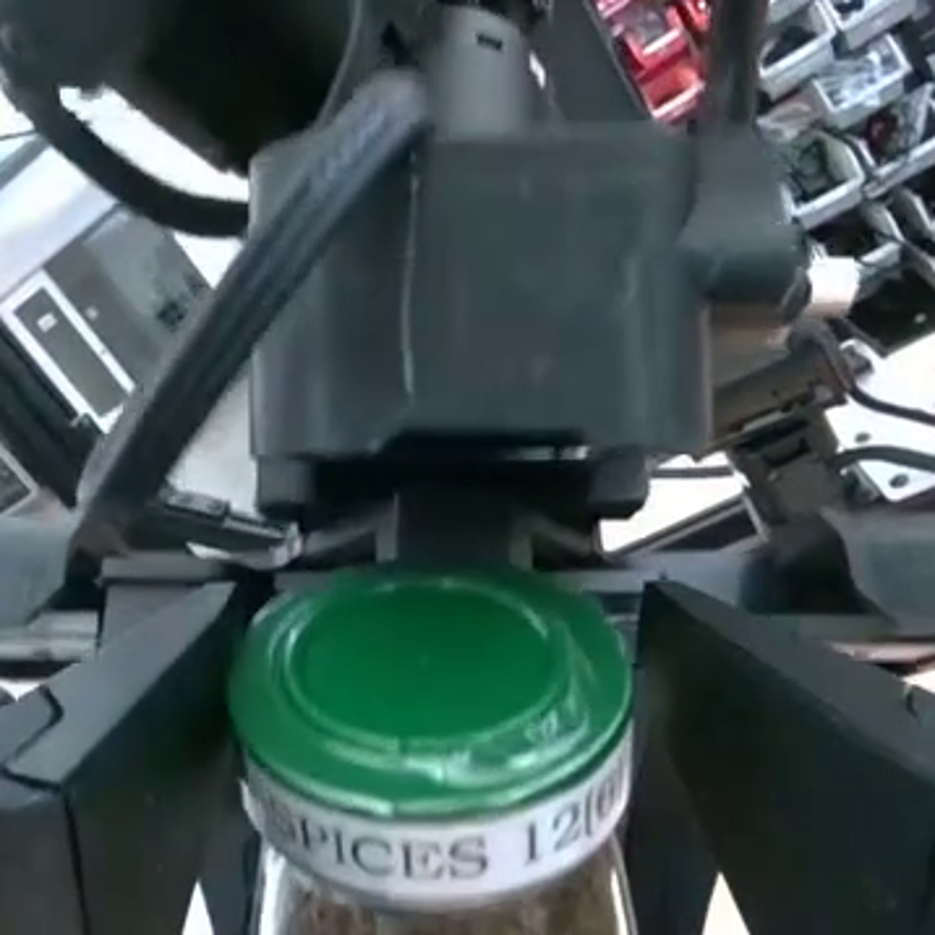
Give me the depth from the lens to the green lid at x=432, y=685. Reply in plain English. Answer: 9.0 cm, roughly.
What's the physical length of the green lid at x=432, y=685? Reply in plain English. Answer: Approximately 4.3 cm.
